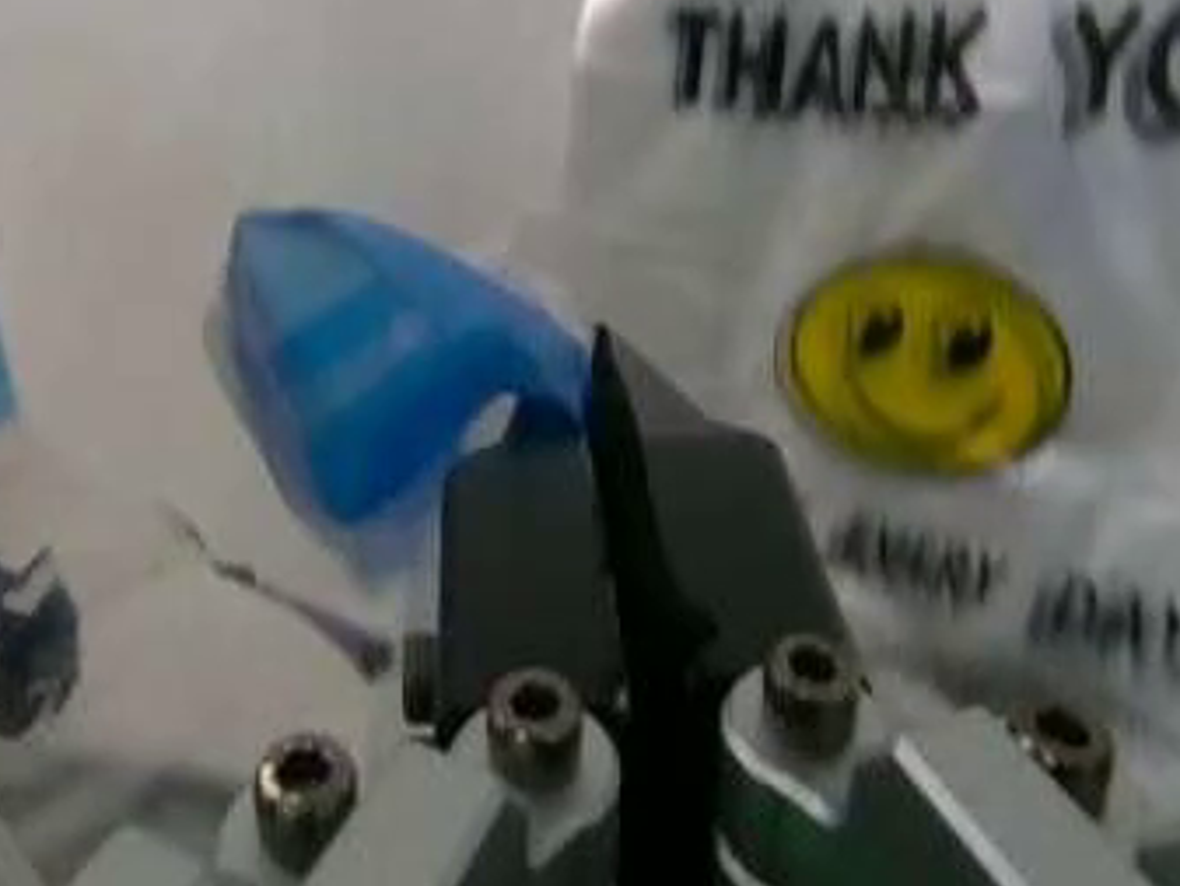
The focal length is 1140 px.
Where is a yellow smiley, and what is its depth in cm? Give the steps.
Location: (926, 358)
Opposite edges: (782, 362), (1069, 362)
Size in pixels = 1069 - 782 = 287 px
Actual size ≈ 10.3 cm
Depth = focal length · actual size / size in pixels = 1140 · 10.3 / 287 = 40.9 cm
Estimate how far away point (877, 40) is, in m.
0.437
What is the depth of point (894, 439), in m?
0.423
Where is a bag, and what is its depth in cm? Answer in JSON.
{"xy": [1045, 113], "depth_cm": 39.7}
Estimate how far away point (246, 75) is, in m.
0.680
